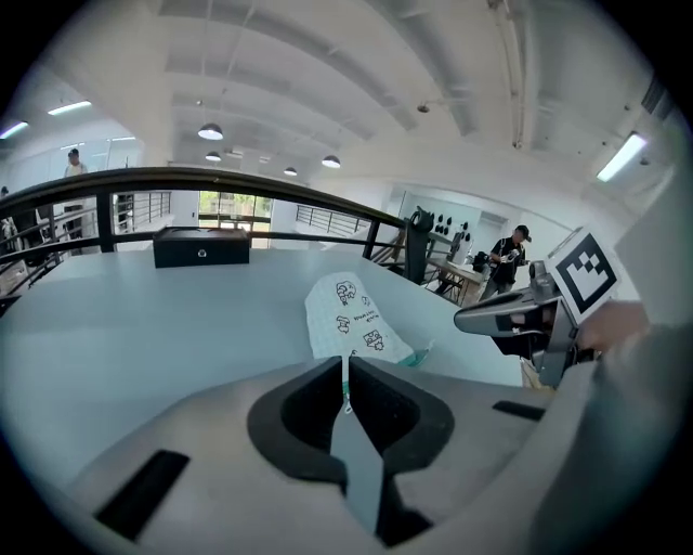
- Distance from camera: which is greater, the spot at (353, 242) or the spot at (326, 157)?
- the spot at (326, 157)
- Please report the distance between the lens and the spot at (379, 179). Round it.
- 4.4 meters
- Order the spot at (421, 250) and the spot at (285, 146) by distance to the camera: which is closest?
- the spot at (421, 250)
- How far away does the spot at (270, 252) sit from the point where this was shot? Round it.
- 0.6 meters
